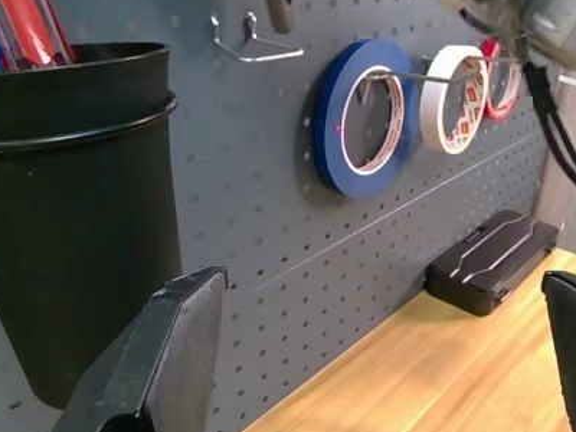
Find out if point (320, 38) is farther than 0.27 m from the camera yes
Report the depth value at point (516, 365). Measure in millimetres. I'd estimate 498 mm.
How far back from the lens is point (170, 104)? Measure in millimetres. Somewhere near 190 mm.
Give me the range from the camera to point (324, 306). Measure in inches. Looks like 18.7 in.
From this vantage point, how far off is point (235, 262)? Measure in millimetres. The camera is 379 mm from point (235, 262).
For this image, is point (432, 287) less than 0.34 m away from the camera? no
